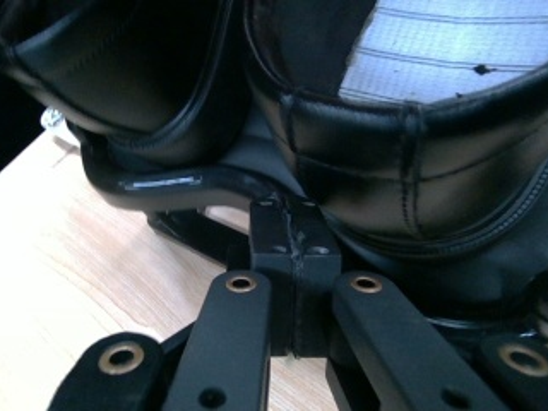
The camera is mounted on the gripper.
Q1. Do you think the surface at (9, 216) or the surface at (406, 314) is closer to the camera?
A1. The surface at (406, 314) is closest.

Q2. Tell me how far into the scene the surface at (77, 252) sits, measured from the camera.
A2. Somewhere near 12.8 inches.

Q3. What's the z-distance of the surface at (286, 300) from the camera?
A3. 3.3 inches from the camera.

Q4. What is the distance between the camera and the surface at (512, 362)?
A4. Estimated at 2.3 inches.

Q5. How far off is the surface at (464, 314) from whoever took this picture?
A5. The surface at (464, 314) sits about 4.6 inches away.

